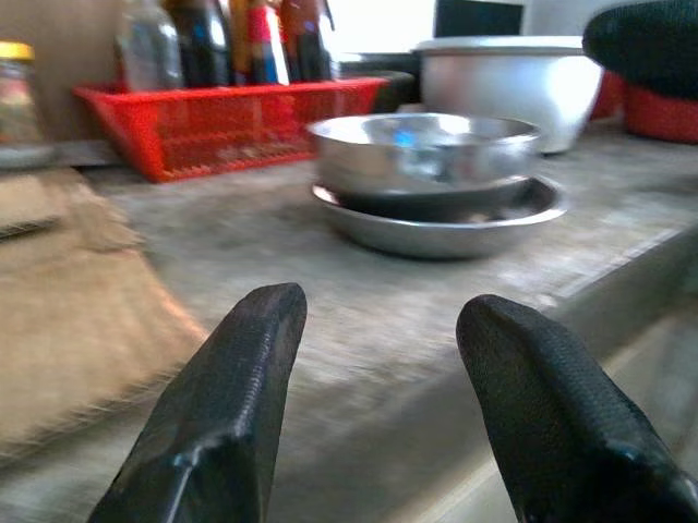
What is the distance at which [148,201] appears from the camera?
385 millimetres

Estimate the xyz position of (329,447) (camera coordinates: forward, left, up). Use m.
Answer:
(0.161, 0.009, -0.066)

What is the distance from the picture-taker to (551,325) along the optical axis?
79 millimetres

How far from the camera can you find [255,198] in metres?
0.387

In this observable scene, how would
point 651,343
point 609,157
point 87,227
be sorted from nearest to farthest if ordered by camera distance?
point 87,227 → point 651,343 → point 609,157

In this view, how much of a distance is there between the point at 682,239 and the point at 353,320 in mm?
259

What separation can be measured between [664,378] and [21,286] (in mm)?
513

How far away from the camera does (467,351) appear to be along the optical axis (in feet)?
0.335

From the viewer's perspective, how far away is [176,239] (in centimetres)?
30.7

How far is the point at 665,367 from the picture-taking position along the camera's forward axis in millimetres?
415

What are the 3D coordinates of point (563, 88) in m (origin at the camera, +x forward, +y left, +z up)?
(0.477, -0.224, 0.188)

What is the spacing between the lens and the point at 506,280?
245mm

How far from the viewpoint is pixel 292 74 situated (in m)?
0.506

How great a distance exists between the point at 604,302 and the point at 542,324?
22.5cm

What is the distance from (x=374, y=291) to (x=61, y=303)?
15.4cm

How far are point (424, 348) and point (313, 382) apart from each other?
2.00 inches

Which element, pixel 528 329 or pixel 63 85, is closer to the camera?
pixel 528 329

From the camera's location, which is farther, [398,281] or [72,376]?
[398,281]

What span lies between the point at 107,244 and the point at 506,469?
0.880 ft

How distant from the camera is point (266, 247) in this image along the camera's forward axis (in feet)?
0.952

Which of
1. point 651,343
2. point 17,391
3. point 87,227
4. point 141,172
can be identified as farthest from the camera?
point 141,172

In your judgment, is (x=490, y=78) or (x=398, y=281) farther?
(x=490, y=78)

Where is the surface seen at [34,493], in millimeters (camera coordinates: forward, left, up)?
(130, 92, -66)
